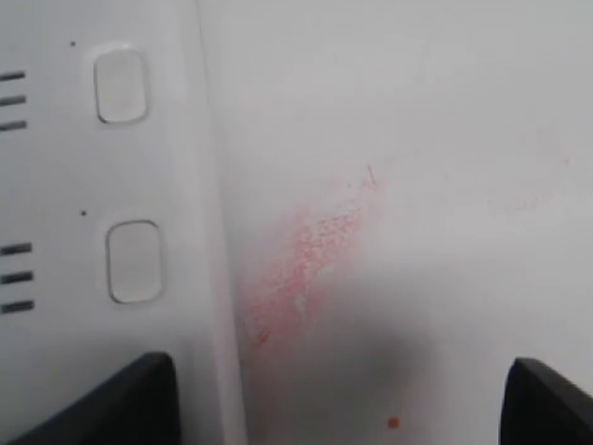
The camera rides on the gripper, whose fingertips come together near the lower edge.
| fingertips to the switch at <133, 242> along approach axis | 2.4 centimetres |
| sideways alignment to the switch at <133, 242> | 4.3 centimetres to the left |
